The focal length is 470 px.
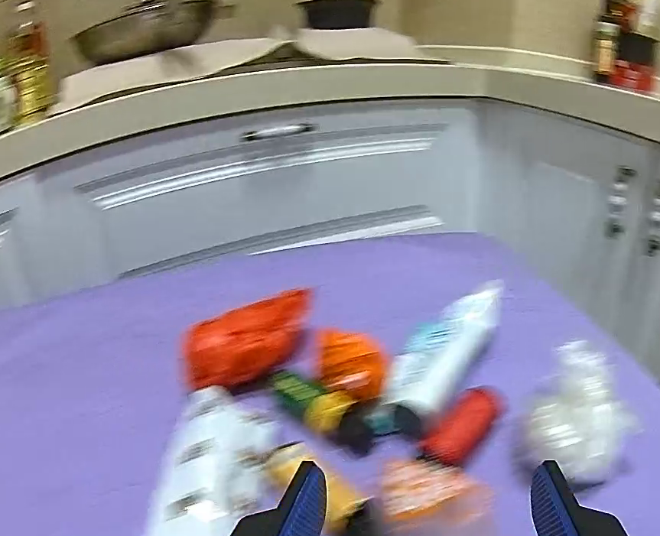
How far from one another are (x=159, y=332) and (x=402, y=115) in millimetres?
622

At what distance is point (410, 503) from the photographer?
177 mm

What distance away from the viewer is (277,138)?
76.3 centimetres

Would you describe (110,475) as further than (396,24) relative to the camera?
No

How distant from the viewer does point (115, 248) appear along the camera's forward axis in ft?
2.391

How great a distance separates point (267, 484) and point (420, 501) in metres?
0.084

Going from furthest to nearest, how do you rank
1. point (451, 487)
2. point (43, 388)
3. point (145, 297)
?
point (145, 297) > point (43, 388) > point (451, 487)

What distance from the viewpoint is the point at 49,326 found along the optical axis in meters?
0.396

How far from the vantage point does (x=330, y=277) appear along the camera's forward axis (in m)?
0.418

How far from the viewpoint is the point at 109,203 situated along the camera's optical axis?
0.696 m

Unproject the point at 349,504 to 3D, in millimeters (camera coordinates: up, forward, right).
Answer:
(-100, 185, 5)

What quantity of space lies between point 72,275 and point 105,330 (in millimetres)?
416

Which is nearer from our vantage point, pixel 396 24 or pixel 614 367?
pixel 614 367

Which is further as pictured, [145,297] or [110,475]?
[145,297]

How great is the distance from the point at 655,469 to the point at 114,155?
0.756m

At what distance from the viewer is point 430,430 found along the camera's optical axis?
22.3 cm

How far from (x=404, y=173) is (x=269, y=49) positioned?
345 mm

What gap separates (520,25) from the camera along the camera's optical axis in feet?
2.930

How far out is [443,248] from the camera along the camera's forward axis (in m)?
0.458

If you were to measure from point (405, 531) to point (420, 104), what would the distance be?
787mm

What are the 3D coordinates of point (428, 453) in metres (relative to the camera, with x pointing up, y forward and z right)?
(-0.088, 0.208, 0.045)

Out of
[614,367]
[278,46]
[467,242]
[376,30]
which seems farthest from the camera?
[376,30]

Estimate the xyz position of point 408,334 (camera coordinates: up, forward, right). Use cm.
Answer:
(-4.7, 33.1, 5.6)
